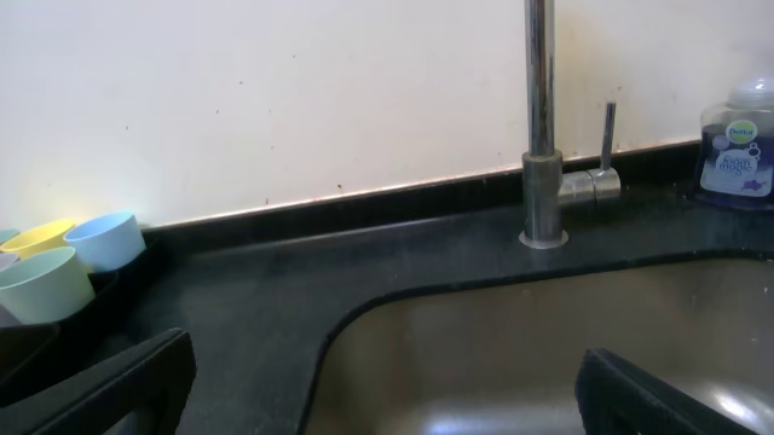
Suppose a caption reads 'the green cup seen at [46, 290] appears on the right side of the tap'. Is the caption in error?
yes

With a dark bar growing down from the image's top, would the green cup stay uncovered longer than the tap?
yes

Which side of the frame, right or left, would you cut away to lose the green cup while keeping the tap?
left

